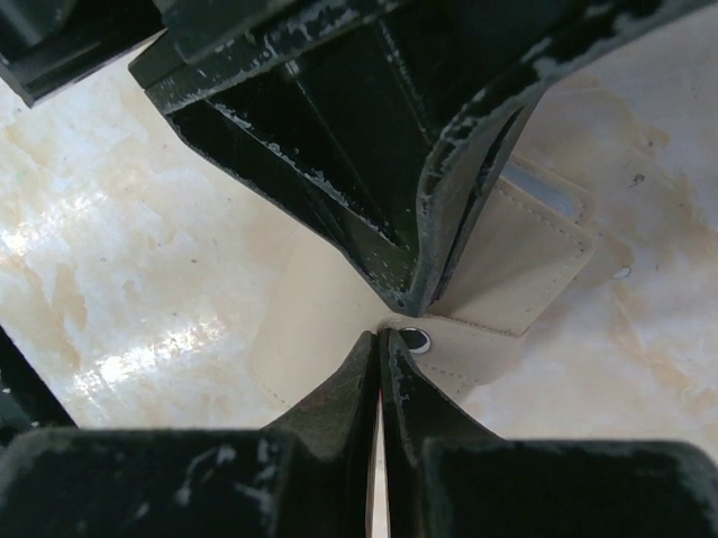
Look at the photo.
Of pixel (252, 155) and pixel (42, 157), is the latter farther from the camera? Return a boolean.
true

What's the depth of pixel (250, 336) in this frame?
About 0.196 m from the camera.

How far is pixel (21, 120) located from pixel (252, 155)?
Somewhere around 0.130 m.

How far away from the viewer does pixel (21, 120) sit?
0.184 m, roughly.

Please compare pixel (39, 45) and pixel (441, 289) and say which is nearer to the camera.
Pixel (39, 45) is closest.

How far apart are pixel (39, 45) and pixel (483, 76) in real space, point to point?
It comes to 0.065 m.

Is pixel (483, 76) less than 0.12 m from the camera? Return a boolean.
true

